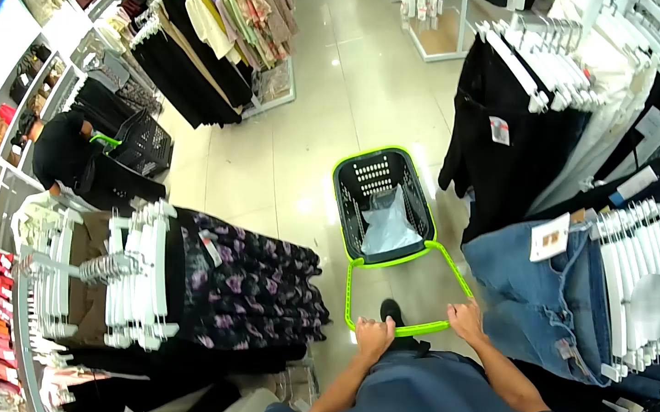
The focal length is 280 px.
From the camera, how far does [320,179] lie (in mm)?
1904

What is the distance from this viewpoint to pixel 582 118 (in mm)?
423

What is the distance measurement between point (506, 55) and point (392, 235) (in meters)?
1.015

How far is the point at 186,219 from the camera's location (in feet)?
2.034

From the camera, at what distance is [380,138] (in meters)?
1.929

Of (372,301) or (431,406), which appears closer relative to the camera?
(431,406)

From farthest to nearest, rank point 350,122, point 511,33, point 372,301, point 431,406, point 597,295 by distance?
point 350,122, point 372,301, point 511,33, point 597,295, point 431,406

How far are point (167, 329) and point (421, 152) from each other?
1820 millimetres

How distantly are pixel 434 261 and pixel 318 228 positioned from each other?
738 millimetres

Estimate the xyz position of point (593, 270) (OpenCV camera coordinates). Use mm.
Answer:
(455, 112, 322)

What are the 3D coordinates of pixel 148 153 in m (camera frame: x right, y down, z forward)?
(-1.793, -0.515, 2.294)

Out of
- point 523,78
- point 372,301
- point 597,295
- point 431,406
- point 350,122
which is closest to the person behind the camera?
point 431,406

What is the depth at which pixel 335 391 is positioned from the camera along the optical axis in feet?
1.506

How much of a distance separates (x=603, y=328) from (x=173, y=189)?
281.1 centimetres

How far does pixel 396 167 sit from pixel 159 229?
113.8 centimetres

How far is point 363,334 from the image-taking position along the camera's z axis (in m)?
0.605

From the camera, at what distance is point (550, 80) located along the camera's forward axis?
41.8cm

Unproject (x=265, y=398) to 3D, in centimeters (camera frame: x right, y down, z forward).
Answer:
(-22.6, 58.6, 71.0)

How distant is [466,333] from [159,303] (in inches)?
26.68

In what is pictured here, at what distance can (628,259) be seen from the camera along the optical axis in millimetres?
250

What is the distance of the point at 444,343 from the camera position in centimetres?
122.6

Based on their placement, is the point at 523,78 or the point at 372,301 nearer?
the point at 523,78
